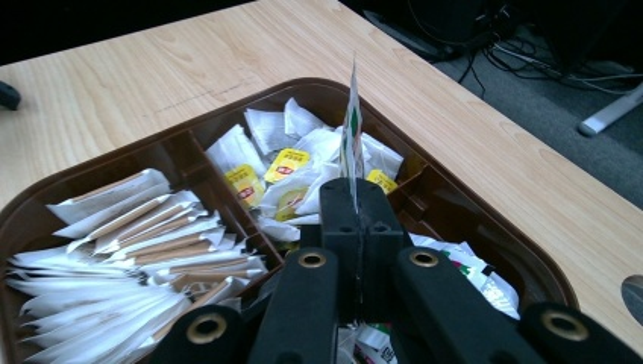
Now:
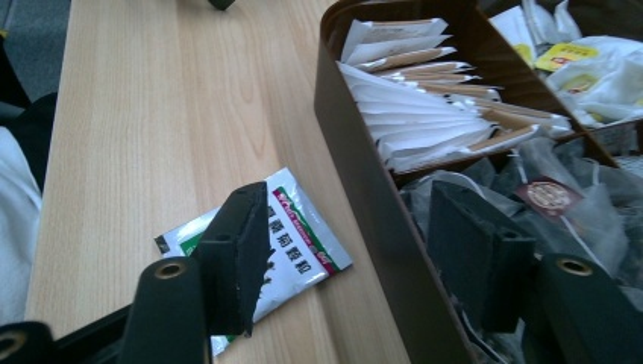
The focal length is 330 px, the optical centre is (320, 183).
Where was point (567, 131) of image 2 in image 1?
[262, 272]
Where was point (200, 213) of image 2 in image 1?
out of view
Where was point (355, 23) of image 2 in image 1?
[50, 207]
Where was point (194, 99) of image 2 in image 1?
out of view
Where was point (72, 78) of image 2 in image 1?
out of view
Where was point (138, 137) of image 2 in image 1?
out of view
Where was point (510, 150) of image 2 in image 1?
hidden
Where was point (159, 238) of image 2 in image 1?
out of view
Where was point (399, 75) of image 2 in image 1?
[116, 243]
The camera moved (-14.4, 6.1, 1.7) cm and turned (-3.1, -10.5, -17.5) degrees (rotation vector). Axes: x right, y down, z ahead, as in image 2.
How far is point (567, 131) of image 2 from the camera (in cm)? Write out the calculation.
Same point in image 1: (262, 272)
Lens distortion: small
Corrected for the turn = (262, 272) rotated by (3.1, 10.5, 17.5) degrees = (302, 240)
Shift in x = 302 − 567 = -265 px
Pixels from centre = 302 − 320 = -18 px
Depth = (focal length × move right − pixels from centre × move ahead) / shift = (330 × (-14.4) − (-18) × 1.7) / (-265) = (-4752 − (-30.6)) / (-265) = -4721.4 / (-265) = 17.8 cm
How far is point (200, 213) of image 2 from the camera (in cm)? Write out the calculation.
Same point in image 1: out of view, so can't triangulate
Depth ≈ 19.1 cm
